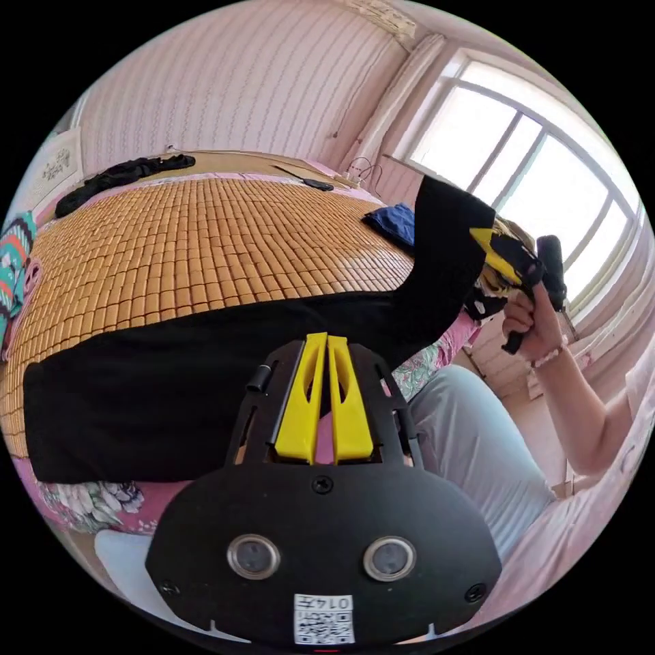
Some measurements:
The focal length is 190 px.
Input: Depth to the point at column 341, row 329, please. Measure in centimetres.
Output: It's about 33.3cm away.
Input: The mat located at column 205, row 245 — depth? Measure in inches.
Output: Roughly 13.8in from the viewpoint.
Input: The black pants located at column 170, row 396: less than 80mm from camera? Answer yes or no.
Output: no
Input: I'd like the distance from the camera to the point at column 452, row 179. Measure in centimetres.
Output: It's 129.1cm away.
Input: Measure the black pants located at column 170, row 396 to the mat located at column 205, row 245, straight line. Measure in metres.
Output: About 0.340m, straight-line.
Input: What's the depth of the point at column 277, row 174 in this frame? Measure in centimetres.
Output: It's about 86.0cm away.
